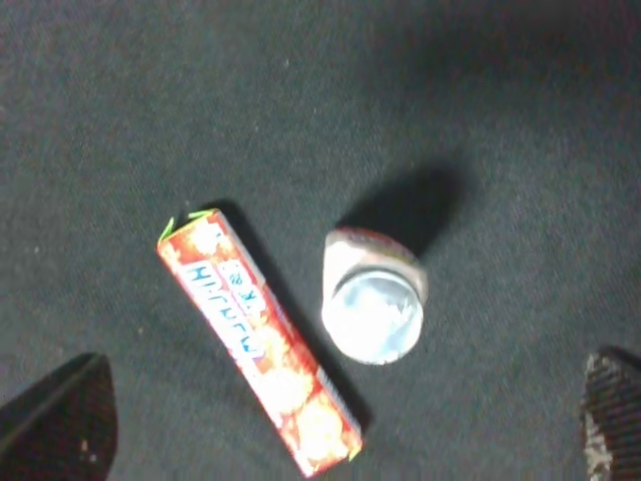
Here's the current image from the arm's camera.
[request] What's the physical length of the red Hi-Chew roll (centimetres)? Answer in JSON.
[reply] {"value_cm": 12.7}
[request] If I drew a straight line from the red Hi-Chew roll at (262, 351) to the capped bottle at (373, 306), how long would it be (centimetres)? Answer in JSON.
[reply] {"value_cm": 8.7}
[request] The red Hi-Chew roll: how wide (centimetres)? Answer in JSON.
[reply] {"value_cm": 2.9}
